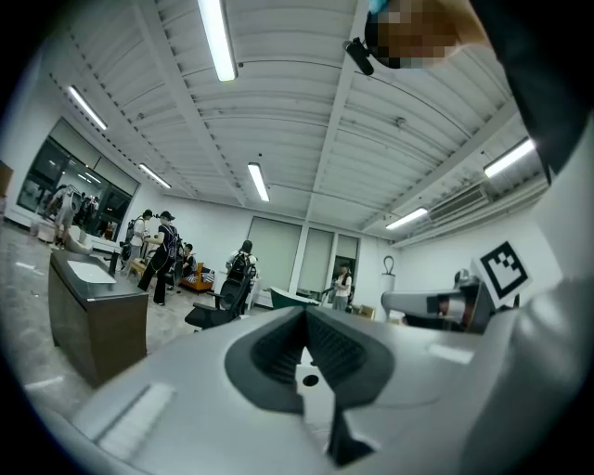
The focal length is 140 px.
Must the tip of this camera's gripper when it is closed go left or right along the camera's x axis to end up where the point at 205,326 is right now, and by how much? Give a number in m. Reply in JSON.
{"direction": "left", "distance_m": 0.895}

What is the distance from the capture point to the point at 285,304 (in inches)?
110.57

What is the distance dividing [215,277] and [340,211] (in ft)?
12.595

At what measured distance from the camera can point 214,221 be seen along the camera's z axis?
392.3 centimetres

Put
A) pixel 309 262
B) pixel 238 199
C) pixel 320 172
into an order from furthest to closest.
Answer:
pixel 309 262, pixel 238 199, pixel 320 172

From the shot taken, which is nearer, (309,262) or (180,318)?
(180,318)

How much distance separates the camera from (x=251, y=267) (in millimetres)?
1511

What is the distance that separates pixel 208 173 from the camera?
9.046 feet

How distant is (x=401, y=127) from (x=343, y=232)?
3.188 m

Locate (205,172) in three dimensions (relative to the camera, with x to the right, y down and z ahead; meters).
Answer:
(-2.167, -1.531, 2.727)

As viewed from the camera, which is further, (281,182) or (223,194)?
(223,194)

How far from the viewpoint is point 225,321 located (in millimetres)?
1219

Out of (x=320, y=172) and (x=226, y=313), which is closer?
(x=226, y=313)

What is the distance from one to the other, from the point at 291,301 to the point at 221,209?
343.9cm

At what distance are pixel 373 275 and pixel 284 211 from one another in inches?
126.43

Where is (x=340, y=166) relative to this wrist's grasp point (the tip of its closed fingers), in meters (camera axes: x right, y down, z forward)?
(0.655, -1.186, 1.920)

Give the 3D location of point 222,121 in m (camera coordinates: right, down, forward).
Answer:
(-1.067, -1.622, 1.473)

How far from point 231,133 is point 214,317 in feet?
8.040

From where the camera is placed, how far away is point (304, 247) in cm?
392.6

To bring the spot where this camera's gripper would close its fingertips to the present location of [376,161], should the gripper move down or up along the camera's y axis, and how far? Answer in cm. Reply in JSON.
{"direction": "up", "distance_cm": 117.5}

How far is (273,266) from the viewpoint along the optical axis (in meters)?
3.823

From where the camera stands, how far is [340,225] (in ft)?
12.809

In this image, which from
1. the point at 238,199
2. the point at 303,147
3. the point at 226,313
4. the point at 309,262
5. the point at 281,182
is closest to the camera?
the point at 226,313

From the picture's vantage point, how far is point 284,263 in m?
3.865

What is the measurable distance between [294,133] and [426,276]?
13.525 feet

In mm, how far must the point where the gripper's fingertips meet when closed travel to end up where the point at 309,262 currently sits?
3855

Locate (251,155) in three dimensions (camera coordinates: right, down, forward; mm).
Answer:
(-791, -1402, 2109)
